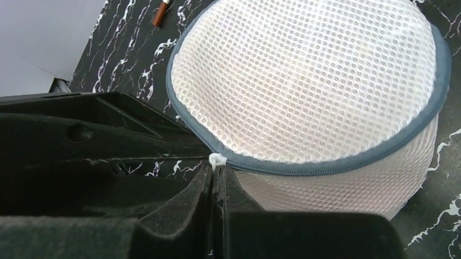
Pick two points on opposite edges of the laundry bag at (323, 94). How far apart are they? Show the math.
Real size ≈ 15.5 cm
Edge pixels: (166, 85), (443, 101)
Apparent size = sqrt((443 - 166)^2 + (101 - 85)^2) = 277 px
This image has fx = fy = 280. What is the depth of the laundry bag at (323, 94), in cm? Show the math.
Depth = focal length * real size / apparent size = 280 * 15.5 / 277 = 15.7 cm
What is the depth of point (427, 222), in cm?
24.4
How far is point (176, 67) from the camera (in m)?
0.185
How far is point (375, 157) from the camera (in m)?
0.142
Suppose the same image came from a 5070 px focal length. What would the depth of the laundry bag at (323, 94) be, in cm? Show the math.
Depth = focal length * real size / apparent size = 5070 * 15.5 / 277 = 283.7 cm
